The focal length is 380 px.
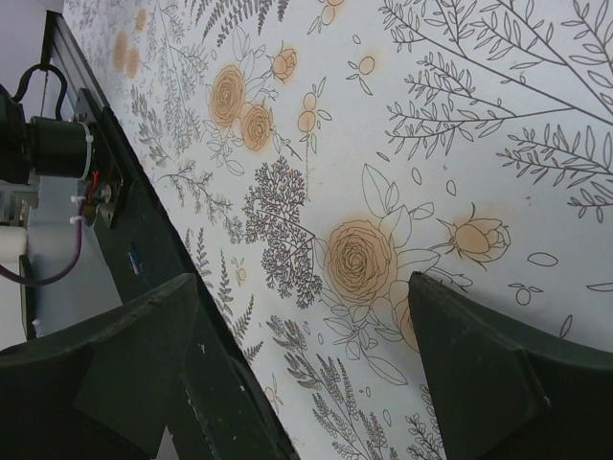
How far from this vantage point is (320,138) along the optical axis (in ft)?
0.62

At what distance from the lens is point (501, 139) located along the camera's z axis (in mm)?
129

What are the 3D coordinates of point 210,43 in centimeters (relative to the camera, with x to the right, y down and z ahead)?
(-6.7, -13.2, 26.0)

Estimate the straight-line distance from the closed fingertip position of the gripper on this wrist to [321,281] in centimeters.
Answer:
4.2

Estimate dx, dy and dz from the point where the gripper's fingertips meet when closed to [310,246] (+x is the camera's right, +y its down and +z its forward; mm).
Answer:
(3, -13, 46)

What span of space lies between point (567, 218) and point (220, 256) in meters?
0.20

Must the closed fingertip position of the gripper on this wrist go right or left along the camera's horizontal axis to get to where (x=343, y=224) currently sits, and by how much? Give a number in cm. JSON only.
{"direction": "right", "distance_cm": 1.9}

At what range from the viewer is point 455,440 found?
103 mm

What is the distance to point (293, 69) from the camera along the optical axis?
20.2 cm

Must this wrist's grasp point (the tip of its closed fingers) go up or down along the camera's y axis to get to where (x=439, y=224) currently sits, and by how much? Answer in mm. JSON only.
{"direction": "up", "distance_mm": 23}

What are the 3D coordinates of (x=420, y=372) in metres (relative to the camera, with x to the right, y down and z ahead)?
(0.046, 0.056, 0.153)

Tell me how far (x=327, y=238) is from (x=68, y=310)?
1.713 ft

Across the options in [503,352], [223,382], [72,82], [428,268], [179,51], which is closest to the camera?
[503,352]

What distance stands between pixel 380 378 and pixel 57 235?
1.969 feet

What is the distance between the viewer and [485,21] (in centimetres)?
13.2

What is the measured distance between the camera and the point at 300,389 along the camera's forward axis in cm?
20.2

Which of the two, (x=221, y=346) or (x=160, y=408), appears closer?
(x=160, y=408)

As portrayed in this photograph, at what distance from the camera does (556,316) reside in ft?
0.39

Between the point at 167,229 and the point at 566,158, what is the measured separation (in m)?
0.28

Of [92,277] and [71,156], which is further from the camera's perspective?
[92,277]

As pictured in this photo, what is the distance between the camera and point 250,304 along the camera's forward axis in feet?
0.76

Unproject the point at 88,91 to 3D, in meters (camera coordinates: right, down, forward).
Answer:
(-0.272, -0.177, 0.463)

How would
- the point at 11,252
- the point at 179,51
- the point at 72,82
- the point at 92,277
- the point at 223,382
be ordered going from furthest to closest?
1. the point at 11,252
2. the point at 72,82
3. the point at 92,277
4. the point at 179,51
5. the point at 223,382

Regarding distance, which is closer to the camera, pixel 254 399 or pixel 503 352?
pixel 503 352

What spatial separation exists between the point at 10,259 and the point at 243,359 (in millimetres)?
774

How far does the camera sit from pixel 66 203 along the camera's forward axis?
0.55 m

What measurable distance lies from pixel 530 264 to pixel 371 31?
11.8 centimetres
